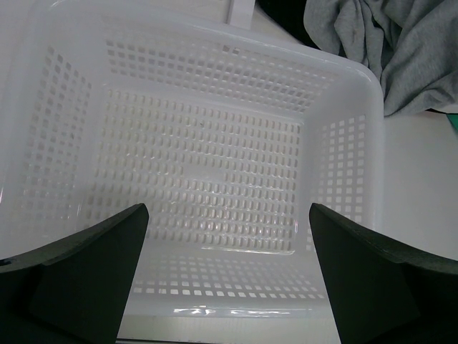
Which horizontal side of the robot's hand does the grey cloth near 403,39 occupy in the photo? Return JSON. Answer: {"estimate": "right"}
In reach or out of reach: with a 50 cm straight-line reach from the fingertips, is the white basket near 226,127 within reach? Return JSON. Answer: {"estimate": true}
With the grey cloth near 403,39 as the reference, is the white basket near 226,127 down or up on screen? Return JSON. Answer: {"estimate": "down"}
